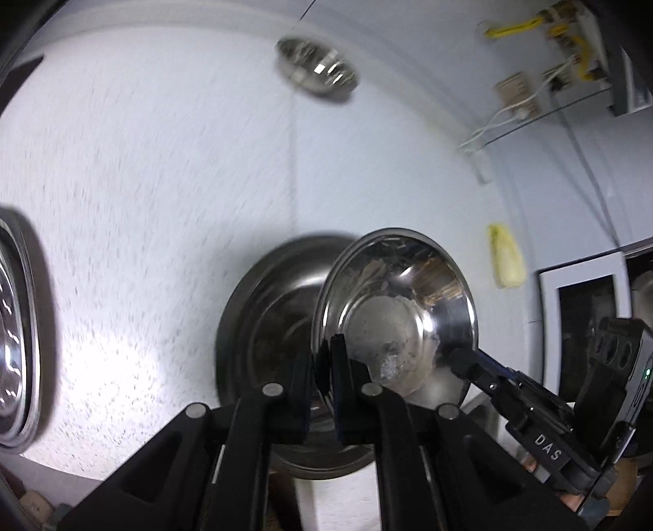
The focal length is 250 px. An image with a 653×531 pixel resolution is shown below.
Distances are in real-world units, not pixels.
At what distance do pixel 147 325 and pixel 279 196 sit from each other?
0.148 m

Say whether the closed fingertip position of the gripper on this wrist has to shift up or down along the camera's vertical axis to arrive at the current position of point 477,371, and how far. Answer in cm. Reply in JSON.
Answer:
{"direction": "down", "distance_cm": 2.3}

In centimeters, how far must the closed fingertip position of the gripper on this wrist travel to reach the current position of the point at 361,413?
6.3

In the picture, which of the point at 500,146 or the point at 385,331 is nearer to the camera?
the point at 385,331

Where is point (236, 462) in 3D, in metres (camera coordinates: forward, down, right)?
(0.043, 0.044, -0.020)

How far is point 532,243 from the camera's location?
0.431 meters

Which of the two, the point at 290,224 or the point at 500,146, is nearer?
the point at 290,224

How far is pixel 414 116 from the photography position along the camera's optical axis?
40.8 cm

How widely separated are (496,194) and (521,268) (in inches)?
8.30

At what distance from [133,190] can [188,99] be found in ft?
0.369

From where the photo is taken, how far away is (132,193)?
14.0cm

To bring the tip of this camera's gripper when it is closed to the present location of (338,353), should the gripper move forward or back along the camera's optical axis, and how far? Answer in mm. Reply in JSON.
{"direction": "back", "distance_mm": 33}

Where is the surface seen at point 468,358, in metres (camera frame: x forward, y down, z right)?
(0.124, 0.050, 0.086)

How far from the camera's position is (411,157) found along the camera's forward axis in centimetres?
34.7

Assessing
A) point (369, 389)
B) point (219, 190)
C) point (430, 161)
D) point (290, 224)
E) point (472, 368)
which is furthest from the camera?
point (430, 161)

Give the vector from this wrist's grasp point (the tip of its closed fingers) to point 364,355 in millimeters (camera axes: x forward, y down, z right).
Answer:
(9, 13, 24)

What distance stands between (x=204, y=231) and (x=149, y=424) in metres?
0.146

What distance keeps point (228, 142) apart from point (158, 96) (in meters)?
0.100

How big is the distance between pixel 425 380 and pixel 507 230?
505 millimetres

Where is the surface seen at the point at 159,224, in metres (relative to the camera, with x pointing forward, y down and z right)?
(0.150, -0.035, -0.118)

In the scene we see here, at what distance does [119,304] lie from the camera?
0.408 feet

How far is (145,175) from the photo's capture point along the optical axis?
0.147 metres

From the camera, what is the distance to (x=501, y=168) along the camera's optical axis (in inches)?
19.27

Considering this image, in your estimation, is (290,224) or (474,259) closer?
(290,224)

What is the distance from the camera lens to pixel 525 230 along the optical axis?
44.6 cm

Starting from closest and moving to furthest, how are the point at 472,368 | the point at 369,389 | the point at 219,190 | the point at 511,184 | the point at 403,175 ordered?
the point at 369,389
the point at 472,368
the point at 219,190
the point at 403,175
the point at 511,184

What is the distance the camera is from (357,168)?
0.269 m
